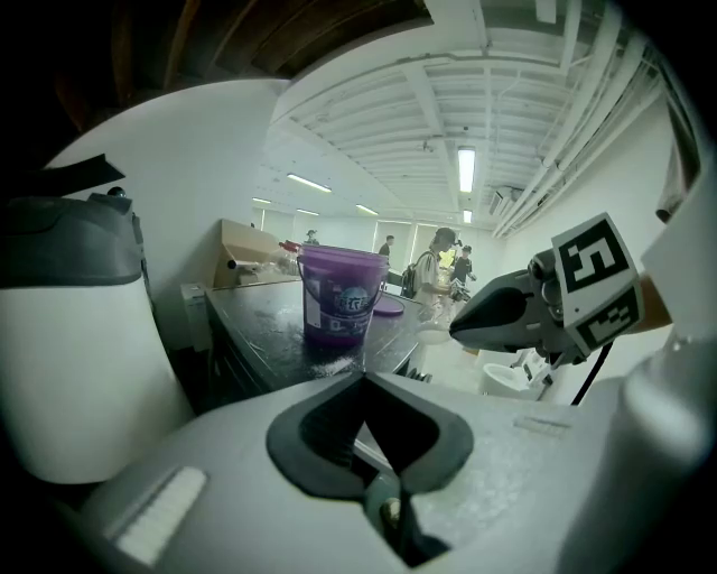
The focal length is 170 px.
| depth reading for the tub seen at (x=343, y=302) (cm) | 26.2 |
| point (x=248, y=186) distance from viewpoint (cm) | 109.7 |
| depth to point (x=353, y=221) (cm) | 465.5 |
